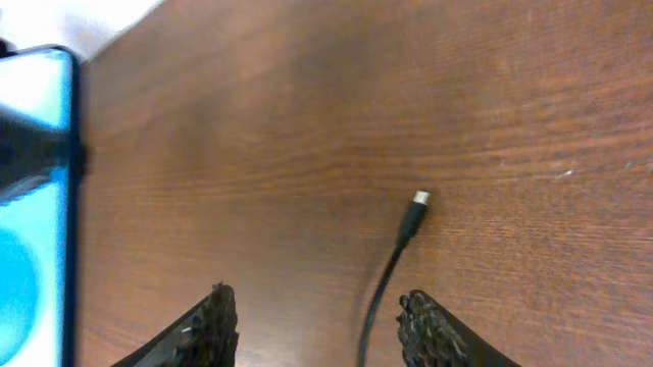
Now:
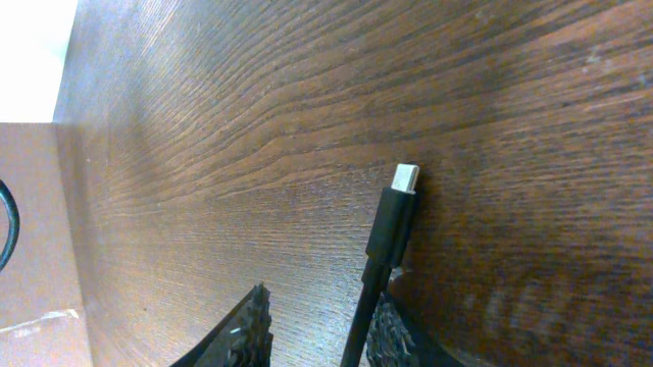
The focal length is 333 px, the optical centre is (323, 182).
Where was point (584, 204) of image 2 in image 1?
[494, 217]
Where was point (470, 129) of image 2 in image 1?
[454, 182]
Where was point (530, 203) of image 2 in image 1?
[475, 215]
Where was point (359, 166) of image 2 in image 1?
[395, 190]
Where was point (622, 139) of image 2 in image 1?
[509, 194]
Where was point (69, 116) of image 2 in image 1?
hidden
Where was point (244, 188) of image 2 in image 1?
[304, 194]
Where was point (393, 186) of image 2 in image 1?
[414, 200]
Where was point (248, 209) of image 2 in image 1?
[304, 208]
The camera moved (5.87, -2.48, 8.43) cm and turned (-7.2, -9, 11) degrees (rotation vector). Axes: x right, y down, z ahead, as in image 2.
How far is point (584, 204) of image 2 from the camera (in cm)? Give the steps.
In image 1: (494, 217)
Lens distortion: small
Without the rotation = (494, 217) rotated by (7.2, 9, -11) degrees = (566, 135)
Shift in y = 135 - 204 = -69 px
Pixels from centre = 135 - 182 = -47 px
Depth = (focal length * move down - pixels from centre * move ahead) / shift = (333 * (-2.48) - (-47) * 8.43) / (-69) = (-825.84 - (-396.21)) / (-69) = -429.63 / (-69) = 6.2 cm
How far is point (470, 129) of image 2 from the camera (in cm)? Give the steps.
In image 1: (454, 182)
Lens distortion: small
Without the rotation = (454, 182) rotated by (7.2, 9, -11) degrees = (514, 106)
Shift in x = 514 - 470 = 44 px
Pixels from centre = 514 - 323 = 191 px
Depth = (focal length * move right - pixels from centre * move ahead) / shift = (333 * 5.87 - 191 * 8.43) / 44 = (1954.71 - 1610.13) / 44 = 344.58 / 44 = 7.8 cm
